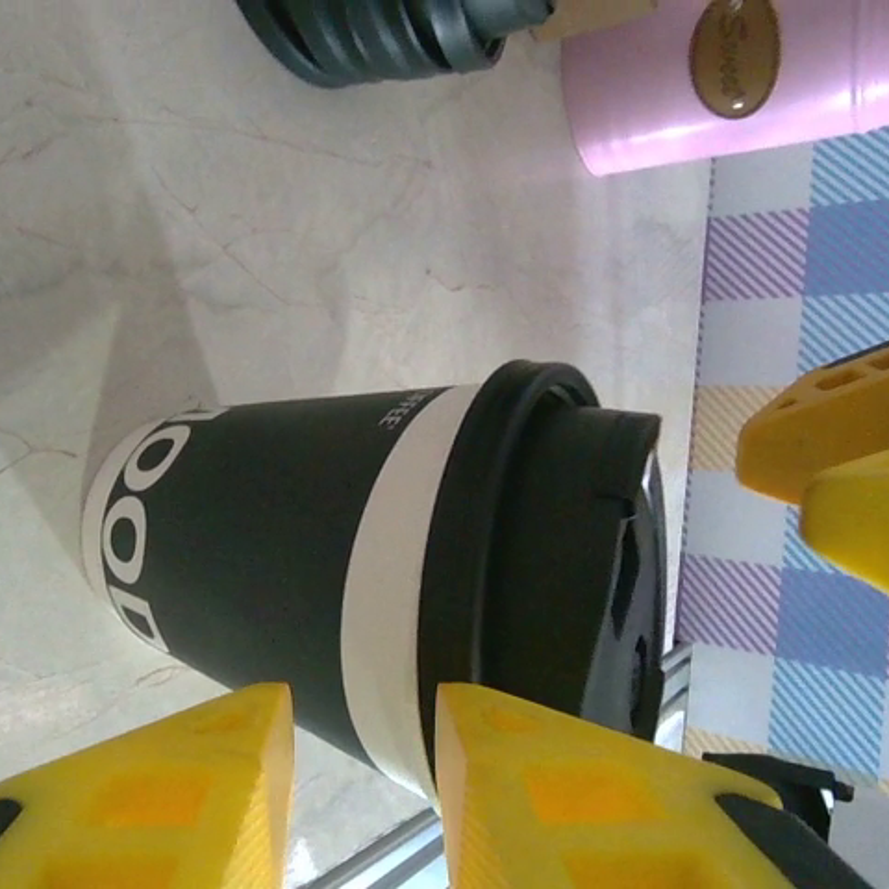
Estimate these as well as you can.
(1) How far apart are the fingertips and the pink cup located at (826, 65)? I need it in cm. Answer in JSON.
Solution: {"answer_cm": 38.5}
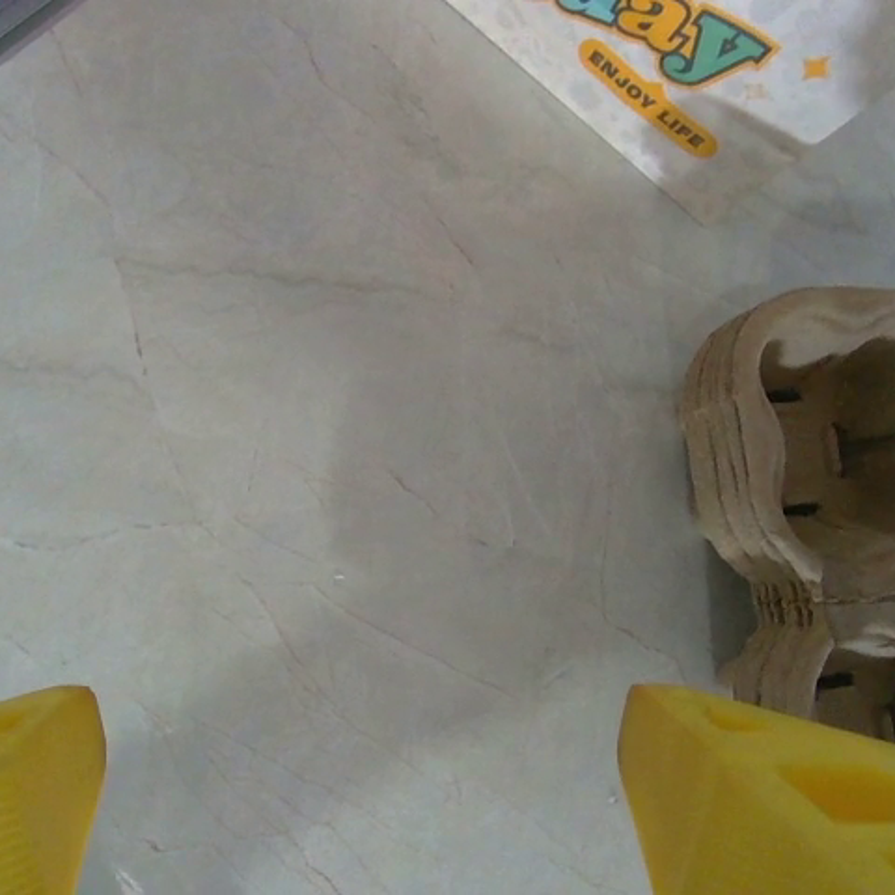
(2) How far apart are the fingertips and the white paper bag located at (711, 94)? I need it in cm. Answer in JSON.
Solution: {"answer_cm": 28.9}
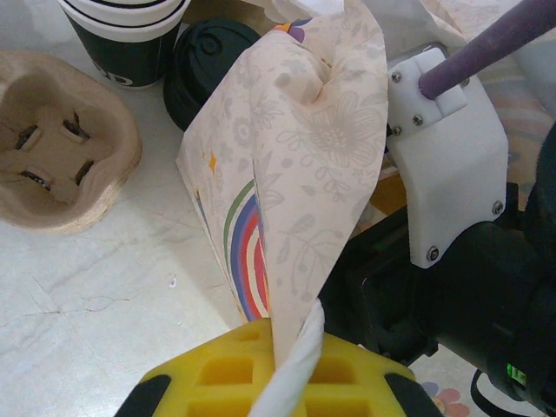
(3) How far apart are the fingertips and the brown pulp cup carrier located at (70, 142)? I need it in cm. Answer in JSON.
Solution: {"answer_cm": 24.2}
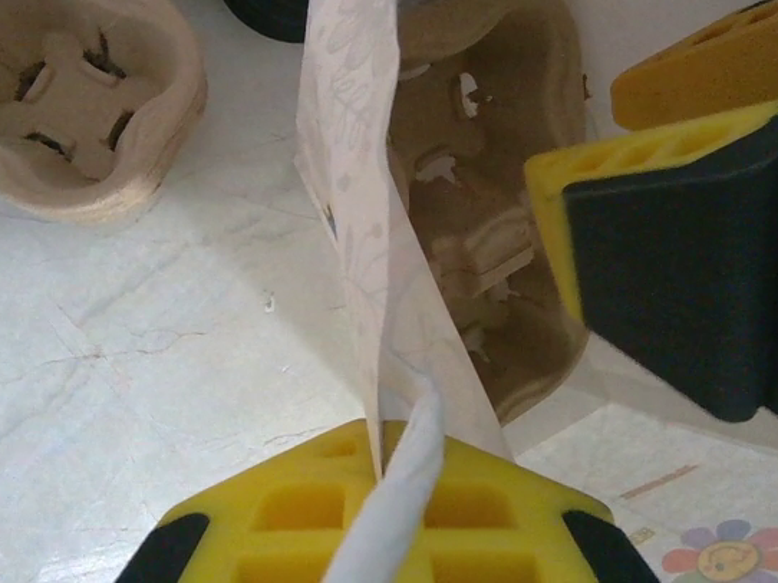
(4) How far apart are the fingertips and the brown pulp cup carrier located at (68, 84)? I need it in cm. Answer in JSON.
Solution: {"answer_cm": 25.4}
